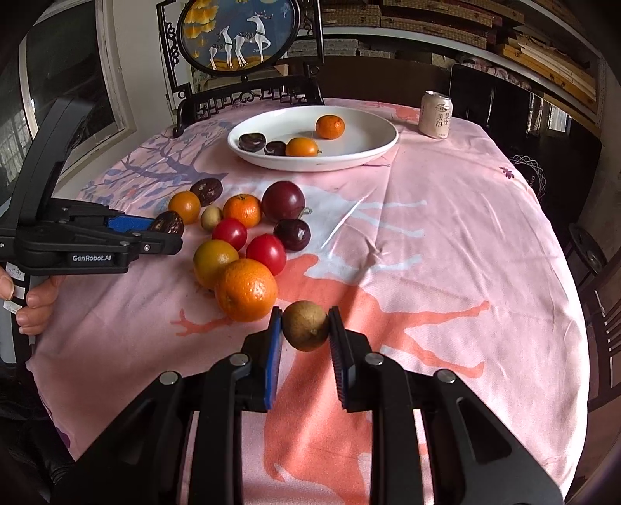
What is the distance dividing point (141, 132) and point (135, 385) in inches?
59.49

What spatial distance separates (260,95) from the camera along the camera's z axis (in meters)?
0.510

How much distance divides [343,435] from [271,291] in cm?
9.6

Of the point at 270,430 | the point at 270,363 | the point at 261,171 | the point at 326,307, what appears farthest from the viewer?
the point at 261,171

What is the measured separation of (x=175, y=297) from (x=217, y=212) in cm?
8.8

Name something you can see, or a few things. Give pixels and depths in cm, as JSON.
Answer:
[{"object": "round tabletop", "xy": [446, 241], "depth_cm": 19.2}]

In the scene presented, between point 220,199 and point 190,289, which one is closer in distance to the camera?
point 190,289

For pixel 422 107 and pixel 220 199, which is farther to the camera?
pixel 422 107

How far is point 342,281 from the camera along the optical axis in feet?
0.573

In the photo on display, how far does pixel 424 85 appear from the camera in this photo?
81.4cm

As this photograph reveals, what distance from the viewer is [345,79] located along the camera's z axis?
3.171 ft

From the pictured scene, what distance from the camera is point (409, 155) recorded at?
0.309 metres

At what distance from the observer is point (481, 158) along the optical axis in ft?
0.988

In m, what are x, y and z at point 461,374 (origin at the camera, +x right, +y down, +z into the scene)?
(0.098, 0.077, 0.114)

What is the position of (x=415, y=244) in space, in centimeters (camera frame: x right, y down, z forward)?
(9.3, -0.8, 19.2)

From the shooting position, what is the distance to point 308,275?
18.1 centimetres

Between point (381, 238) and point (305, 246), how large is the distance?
6.7 centimetres

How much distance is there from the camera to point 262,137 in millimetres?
315
